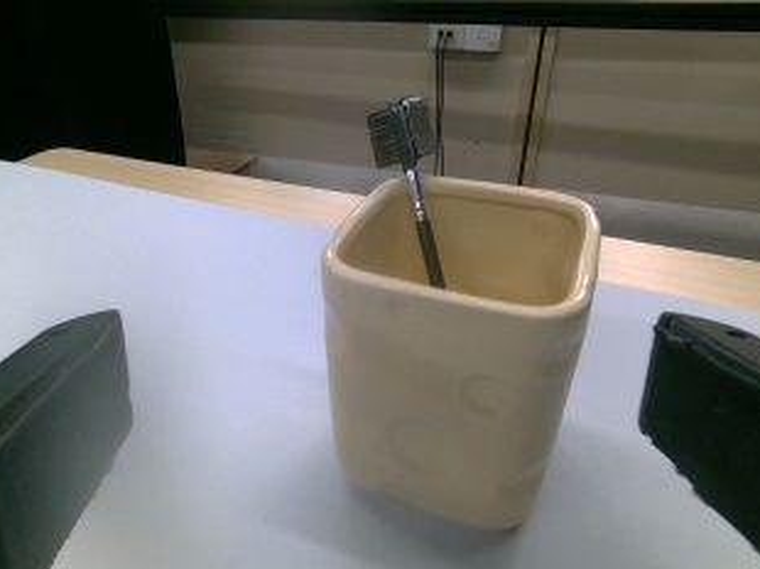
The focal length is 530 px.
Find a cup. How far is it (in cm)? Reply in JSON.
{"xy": [462, 356], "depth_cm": 15.6}
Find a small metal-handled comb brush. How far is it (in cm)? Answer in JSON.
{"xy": [408, 172], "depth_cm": 21.2}
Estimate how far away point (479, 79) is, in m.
1.343
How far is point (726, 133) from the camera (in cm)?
121.1
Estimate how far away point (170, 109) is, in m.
1.359
